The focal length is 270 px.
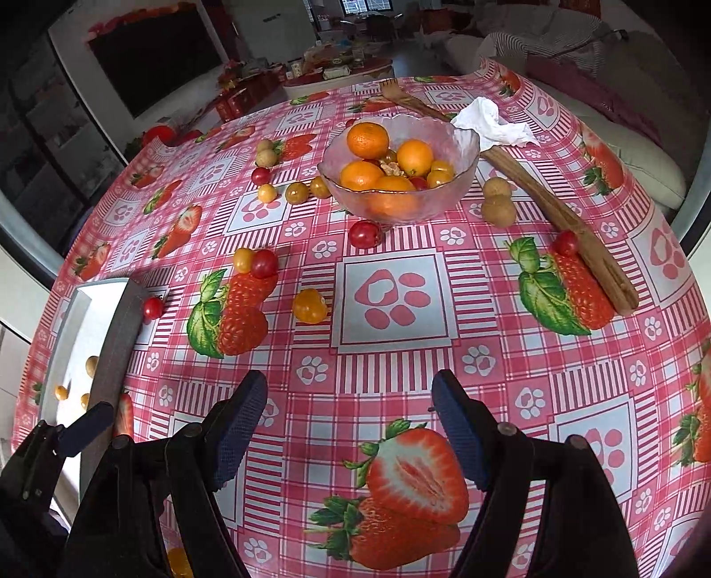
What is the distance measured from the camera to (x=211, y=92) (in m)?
2.174

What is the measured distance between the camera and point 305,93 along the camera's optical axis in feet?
4.080

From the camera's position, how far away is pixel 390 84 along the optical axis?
0.337 m

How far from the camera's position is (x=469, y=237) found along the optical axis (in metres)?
0.180

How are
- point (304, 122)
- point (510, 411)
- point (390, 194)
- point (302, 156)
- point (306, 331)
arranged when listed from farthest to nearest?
1. point (304, 122)
2. point (302, 156)
3. point (306, 331)
4. point (390, 194)
5. point (510, 411)

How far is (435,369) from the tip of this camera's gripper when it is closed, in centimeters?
4.8

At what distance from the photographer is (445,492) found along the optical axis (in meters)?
0.107

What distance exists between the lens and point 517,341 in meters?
0.136

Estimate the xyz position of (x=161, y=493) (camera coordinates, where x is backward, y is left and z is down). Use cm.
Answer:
(-8.0, 8.5, 8.6)

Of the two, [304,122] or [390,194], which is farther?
[304,122]

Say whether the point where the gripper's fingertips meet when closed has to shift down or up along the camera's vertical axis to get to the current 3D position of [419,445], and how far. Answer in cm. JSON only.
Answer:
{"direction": "down", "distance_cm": 3.6}

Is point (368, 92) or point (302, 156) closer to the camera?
point (302, 156)

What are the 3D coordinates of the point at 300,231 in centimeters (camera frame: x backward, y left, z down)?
(-22.2, 4.0, -6.1)

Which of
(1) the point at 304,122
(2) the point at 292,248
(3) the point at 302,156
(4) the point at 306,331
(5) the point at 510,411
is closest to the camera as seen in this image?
(5) the point at 510,411

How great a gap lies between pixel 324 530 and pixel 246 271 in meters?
0.189

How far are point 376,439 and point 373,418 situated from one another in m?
0.012

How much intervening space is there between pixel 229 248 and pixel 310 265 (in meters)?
0.095

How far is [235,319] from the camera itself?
0.193 meters

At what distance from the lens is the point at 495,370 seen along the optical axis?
0.436 ft

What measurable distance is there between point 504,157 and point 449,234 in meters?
0.123

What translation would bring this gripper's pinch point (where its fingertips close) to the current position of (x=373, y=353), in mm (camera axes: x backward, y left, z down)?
(-27, -14, -8)

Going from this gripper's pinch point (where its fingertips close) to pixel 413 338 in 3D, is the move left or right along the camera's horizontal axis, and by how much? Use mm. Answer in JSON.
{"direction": "right", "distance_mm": 37}

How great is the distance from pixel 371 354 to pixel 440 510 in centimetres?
9.8

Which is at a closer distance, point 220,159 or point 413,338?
point 413,338

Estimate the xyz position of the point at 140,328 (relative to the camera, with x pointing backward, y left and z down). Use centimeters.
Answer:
(-21.7, 21.0, 2.5)

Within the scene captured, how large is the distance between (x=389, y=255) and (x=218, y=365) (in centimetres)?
14.4

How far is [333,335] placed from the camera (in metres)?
0.167
